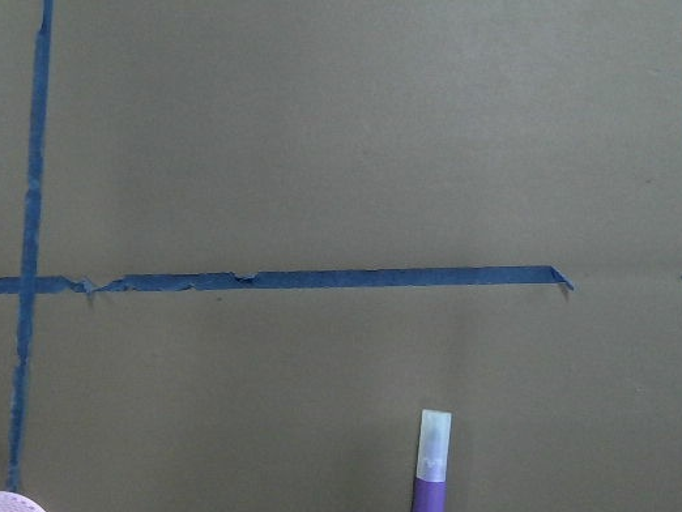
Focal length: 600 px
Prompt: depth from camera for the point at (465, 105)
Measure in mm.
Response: Depth: 357mm.

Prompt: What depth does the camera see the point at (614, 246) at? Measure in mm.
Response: 335mm or so.

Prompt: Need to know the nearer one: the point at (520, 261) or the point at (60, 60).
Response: Looks like the point at (520, 261).

